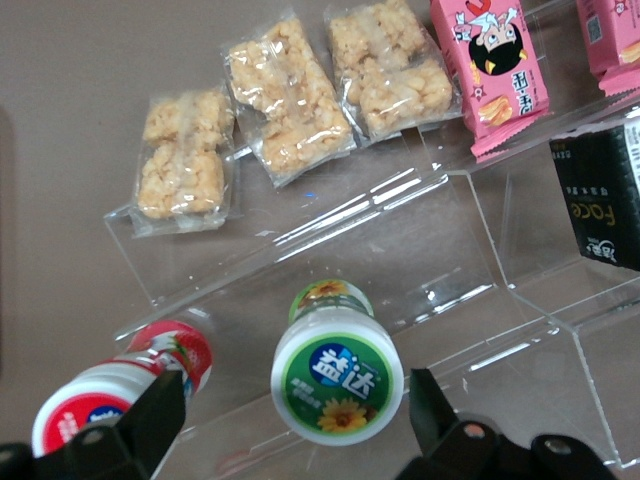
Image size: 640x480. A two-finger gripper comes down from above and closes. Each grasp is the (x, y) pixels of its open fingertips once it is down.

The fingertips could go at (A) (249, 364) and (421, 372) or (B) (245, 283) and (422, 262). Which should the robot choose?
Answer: A

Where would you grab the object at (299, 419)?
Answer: [[258, 357], [414, 352]]

